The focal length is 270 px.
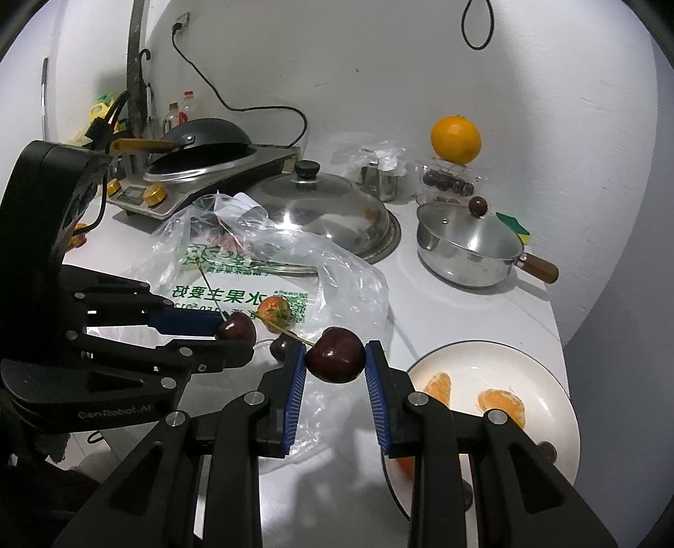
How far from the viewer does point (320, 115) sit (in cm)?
60.1

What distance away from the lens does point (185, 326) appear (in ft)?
0.49

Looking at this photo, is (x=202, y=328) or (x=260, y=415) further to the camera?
(x=202, y=328)

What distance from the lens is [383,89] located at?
505 millimetres

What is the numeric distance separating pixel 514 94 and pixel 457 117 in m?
0.20

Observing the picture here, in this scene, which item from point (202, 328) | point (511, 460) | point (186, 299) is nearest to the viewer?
point (511, 460)

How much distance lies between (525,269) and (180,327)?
39.9 centimetres

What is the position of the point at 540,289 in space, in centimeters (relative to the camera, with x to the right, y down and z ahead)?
(33.3, 2.4, 34.1)

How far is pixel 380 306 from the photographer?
0.23 meters

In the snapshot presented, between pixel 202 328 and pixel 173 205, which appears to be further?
pixel 173 205

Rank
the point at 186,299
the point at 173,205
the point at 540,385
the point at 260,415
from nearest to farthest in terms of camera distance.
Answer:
the point at 260,415
the point at 540,385
the point at 186,299
the point at 173,205

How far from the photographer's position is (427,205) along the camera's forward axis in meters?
0.38

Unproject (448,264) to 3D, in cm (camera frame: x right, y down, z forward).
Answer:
(14.1, -1.3, 31.7)

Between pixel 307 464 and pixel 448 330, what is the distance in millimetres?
199

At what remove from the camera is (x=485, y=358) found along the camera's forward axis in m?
0.21

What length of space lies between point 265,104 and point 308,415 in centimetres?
77.4

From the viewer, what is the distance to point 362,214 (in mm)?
389

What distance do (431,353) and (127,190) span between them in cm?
59.2

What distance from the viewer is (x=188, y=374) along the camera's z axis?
0.349 ft

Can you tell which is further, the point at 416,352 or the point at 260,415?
the point at 416,352

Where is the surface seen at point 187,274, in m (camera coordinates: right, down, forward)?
(-0.200, 0.000, 0.315)

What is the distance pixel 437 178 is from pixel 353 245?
8.88 inches

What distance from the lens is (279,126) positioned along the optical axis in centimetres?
65.8
